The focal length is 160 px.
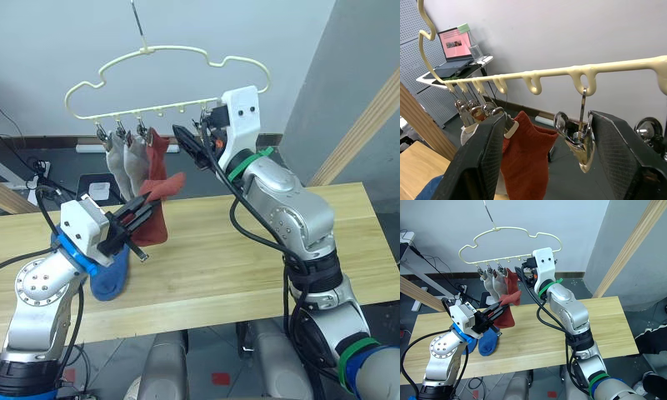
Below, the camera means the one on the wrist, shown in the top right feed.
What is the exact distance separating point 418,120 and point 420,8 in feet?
1.28

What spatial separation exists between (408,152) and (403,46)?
123.3cm

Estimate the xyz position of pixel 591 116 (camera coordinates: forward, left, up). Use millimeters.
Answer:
(101, -35, -11)

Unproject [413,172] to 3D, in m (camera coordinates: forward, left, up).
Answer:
(0.430, 0.322, -0.198)

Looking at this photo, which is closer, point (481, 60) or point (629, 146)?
point (629, 146)

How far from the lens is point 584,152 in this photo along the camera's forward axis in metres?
0.10

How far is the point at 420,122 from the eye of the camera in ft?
1.43

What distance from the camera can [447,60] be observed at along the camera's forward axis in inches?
52.07

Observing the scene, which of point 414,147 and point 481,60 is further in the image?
point 481,60

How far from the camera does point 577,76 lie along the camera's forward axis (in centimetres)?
8.9

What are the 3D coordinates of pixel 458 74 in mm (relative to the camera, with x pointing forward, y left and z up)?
(1006, 467, 152)

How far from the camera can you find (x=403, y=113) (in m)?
0.41

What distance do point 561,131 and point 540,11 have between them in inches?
34.62

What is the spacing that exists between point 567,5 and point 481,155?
2.783ft

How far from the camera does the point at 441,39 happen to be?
1288mm

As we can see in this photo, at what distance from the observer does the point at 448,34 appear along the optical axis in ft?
4.03

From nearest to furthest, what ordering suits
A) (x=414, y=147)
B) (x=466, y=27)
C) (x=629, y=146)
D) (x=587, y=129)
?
1. (x=629, y=146)
2. (x=587, y=129)
3. (x=414, y=147)
4. (x=466, y=27)

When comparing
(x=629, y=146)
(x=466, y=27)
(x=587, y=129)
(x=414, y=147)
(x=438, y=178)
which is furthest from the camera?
(x=466, y=27)

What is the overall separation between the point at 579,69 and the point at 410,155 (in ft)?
1.94

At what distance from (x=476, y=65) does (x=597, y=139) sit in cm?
109.1

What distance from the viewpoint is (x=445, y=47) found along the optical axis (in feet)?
4.24

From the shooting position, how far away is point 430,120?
0.46m

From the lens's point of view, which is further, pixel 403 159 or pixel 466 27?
pixel 466 27
